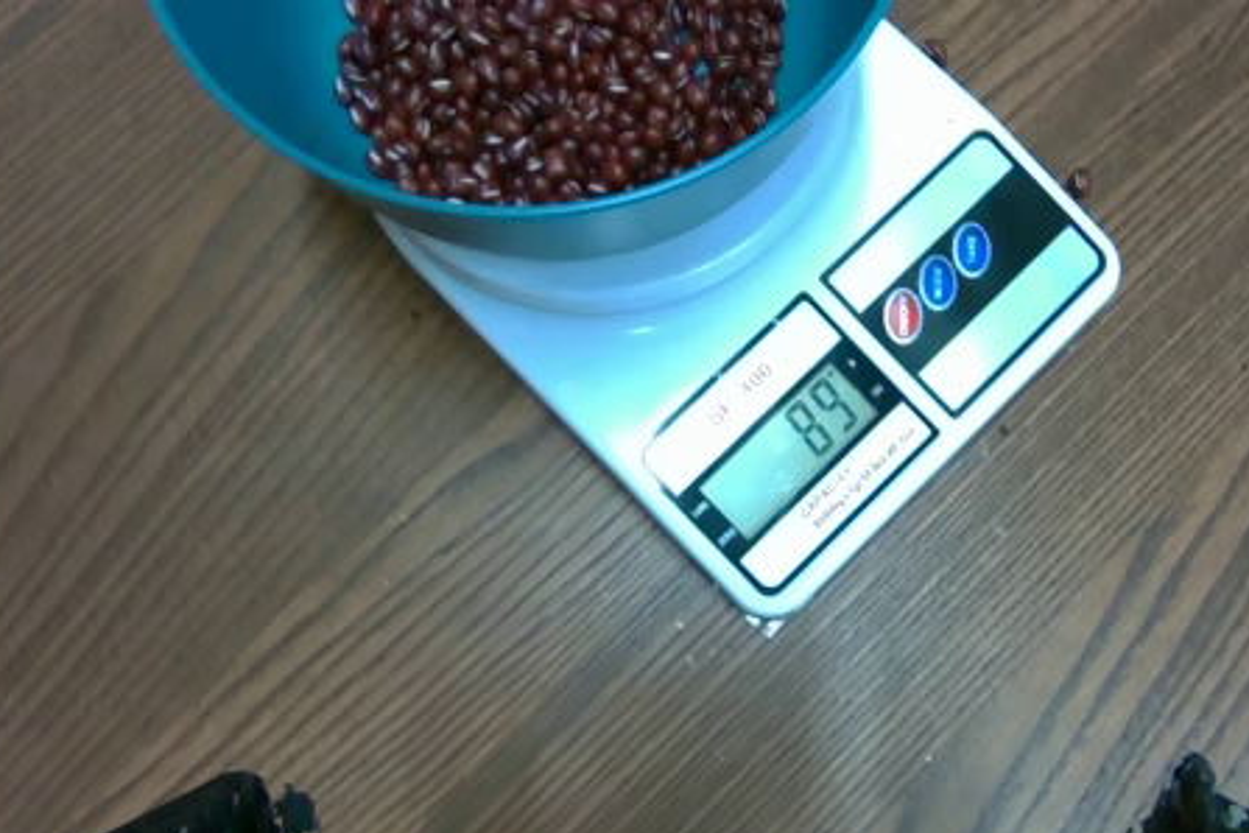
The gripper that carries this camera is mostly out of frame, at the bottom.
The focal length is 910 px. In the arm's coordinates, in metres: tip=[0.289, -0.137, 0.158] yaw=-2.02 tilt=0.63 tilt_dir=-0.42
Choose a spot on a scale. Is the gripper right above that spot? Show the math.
Scale: at (775, 361)
Where the gripper would land: (730, 726)
Error right in the image: about 0.011 m
Error up in the image: about 0.101 m
Image right, in the arm's axes = (cos(yaw), sin(yaw)) = (cos(-2.02), sin(-2.02)) = (-0.434, -0.901)
Image up, in the arm's axes = (-sin(yaw), cos(yaw)) = (0.901, -0.434)
Move = error right * image right + error up * image up = 0.011 * (-0.434, -0.901) + 0.101 * (0.901, -0.434) = (0.086, -0.054) m
Target = tip + move = (0.289, -0.137) + (0.086, -0.054) = (0.375, -0.191) m
Length of the move = sqrt(0.086^2 + (-0.054)^2) = 0.102 m
Lined up (within 0.02 m)? 0.102 >= 0.02, so no
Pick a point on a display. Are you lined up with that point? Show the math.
Display: at (814, 423)
Where the gripper would land: (730, 726)
Error right in the image: about 0.022 m
Error up in the image: about 0.084 m
Image right, in the arm's axes = (cos(yaw), sin(yaw)) = (cos(-2.02), sin(-2.02)) = (-0.434, -0.901)
Image up, in the arm's axes = (-sin(yaw), cos(yaw)) = (0.901, -0.434)
Move = error right * image right + error up * image up = 0.022 * (-0.434, -0.901) + 0.084 * (0.901, -0.434) = (0.066, -0.056) m
Target = tip + move = (0.289, -0.137) + (0.066, -0.056) = (0.355, -0.193) m
Length of the move = sqrt(0.066^2 + (-0.056)^2) = 0.087 m
Lined up (within 0.02 m)? 0.087 >= 0.02, so no
